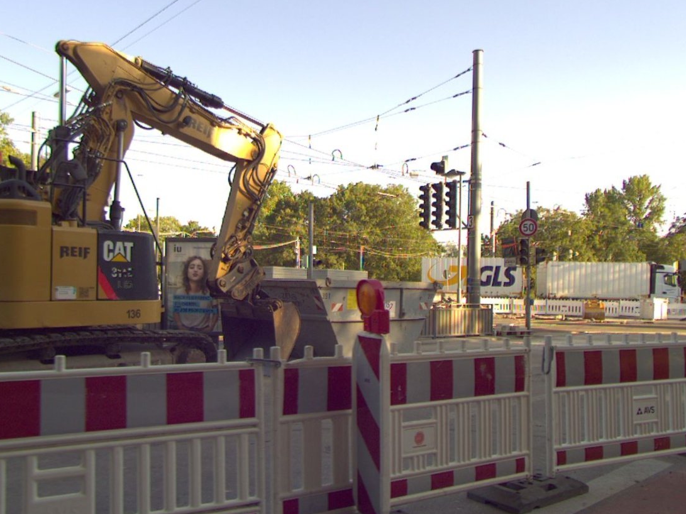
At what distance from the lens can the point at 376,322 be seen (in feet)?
11.6

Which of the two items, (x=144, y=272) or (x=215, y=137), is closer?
(x=144, y=272)

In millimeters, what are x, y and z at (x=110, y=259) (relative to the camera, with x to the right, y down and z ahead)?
(-2777, 26, 7165)

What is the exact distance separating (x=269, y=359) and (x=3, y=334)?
4360mm

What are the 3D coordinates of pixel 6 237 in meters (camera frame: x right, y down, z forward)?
(-3.60, -0.20, 6.32)

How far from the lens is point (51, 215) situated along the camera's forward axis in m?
7.55

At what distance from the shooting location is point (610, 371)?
507 cm

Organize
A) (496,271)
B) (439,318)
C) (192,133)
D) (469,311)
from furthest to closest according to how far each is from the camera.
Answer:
(496,271)
(469,311)
(439,318)
(192,133)

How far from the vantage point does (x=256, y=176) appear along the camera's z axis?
10.1 meters

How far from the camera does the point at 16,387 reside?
21.2 feet

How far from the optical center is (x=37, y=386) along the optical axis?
7.34m

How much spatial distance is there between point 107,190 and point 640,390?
8.00 m

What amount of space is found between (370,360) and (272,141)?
748cm

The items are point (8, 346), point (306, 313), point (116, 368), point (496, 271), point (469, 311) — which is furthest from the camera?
point (496, 271)

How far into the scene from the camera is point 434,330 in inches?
709

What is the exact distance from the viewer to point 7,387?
250 inches

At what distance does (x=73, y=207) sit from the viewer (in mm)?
7345

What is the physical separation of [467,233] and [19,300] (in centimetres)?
1451

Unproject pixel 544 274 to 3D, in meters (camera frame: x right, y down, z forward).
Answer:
(14.96, 1.31, 48.31)

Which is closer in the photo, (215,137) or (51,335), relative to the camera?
(51,335)

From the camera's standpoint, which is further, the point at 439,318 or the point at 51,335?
the point at 439,318

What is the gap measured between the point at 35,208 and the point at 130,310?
1607 millimetres

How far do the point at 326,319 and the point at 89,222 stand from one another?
498 centimetres
